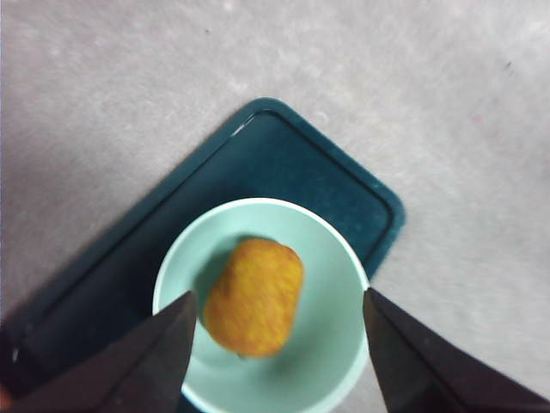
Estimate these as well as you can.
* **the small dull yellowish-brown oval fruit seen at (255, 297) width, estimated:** 5.2 cm
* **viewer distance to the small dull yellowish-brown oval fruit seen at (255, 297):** 22.4 cm
